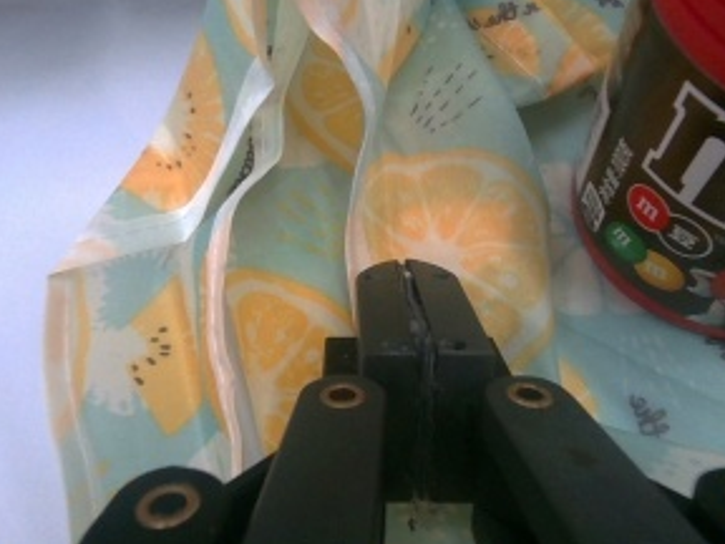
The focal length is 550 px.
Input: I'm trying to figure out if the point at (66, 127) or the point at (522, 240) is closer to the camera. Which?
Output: the point at (522, 240)
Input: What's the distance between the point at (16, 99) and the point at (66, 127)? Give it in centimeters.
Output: 2.4 centimetres
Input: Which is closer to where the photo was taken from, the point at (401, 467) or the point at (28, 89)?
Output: the point at (401, 467)
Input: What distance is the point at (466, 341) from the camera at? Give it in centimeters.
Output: 7.5 centimetres
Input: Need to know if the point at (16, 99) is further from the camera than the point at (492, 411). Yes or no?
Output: yes
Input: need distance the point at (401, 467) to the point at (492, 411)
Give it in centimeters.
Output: 1.8 centimetres
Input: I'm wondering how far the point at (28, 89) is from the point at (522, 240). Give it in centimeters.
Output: 16.4 centimetres
